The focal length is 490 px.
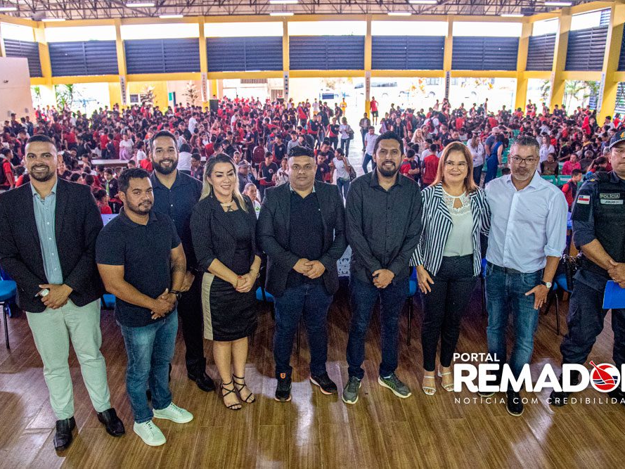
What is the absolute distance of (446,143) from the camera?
1295cm

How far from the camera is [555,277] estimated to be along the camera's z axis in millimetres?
4058

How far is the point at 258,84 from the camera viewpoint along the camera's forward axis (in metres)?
35.6

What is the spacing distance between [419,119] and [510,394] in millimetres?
16463

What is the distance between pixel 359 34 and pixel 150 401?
2251 cm

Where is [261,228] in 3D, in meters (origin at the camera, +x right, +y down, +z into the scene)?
(-0.31, -0.03, 3.04)

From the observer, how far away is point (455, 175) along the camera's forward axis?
2.91 m

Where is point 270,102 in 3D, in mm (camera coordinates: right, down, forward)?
(-2191, -6888, 25530)

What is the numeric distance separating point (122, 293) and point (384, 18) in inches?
918

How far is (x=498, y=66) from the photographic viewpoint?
79.1 feet

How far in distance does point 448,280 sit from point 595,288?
93 cm

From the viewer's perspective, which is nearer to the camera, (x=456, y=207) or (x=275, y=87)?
(x=456, y=207)

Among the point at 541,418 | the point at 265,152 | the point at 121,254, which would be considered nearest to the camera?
the point at 121,254

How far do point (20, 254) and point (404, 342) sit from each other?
9.28 ft

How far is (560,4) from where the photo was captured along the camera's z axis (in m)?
16.9

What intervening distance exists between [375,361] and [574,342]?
139cm

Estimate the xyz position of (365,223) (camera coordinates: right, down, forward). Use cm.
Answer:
(33, -7, 306)

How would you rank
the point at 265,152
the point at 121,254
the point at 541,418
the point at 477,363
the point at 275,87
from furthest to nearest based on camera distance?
the point at 275,87 > the point at 265,152 > the point at 477,363 > the point at 541,418 > the point at 121,254

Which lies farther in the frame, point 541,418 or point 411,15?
point 411,15

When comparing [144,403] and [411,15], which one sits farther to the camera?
[411,15]

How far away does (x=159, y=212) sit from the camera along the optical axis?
9.49 feet

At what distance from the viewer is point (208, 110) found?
2317 cm

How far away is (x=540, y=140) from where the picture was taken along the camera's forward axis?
36.5 ft
